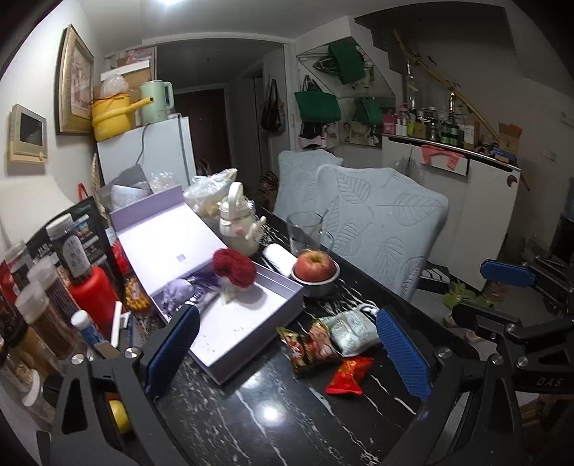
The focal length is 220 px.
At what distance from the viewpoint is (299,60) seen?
5.282 ft

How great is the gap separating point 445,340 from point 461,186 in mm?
1322

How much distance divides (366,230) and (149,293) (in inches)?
22.54

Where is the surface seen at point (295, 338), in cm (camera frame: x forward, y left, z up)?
(29.3, -1.4, -13.8)

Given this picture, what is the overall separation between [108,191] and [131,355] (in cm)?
73.5

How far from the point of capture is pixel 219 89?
10.128ft

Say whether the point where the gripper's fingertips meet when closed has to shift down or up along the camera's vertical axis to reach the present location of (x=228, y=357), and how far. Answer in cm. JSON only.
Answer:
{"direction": "down", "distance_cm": 13.1}

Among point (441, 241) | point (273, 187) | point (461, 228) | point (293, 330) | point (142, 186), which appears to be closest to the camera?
point (293, 330)

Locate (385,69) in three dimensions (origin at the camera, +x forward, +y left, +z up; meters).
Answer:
(1.292, -0.852, 1.475)

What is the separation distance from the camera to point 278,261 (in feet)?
1.729

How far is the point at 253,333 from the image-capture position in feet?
1.023

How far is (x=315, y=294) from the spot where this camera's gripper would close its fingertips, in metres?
0.306

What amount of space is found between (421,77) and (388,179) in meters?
1.719

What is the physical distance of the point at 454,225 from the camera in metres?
1.231

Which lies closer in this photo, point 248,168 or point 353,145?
point 353,145

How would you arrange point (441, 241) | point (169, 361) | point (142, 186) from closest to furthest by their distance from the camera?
point (169, 361) < point (142, 186) < point (441, 241)

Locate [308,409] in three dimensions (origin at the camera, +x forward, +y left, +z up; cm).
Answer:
(24.0, -3.1, -23.3)

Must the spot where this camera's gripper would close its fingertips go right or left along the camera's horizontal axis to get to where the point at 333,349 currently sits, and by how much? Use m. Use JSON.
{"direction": "right", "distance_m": 0.071}

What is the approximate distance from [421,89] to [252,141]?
254.9 cm

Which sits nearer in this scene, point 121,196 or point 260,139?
point 121,196

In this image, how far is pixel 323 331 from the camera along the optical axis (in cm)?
30.9

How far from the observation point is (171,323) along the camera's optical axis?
0.086 m

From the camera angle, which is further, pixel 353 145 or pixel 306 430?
pixel 353 145

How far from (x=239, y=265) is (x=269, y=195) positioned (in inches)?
89.77

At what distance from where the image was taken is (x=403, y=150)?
1.427 m

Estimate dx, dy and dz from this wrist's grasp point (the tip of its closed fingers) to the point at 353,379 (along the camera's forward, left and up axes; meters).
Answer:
(0.118, -0.093, -0.153)

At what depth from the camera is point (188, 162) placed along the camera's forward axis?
102.3cm
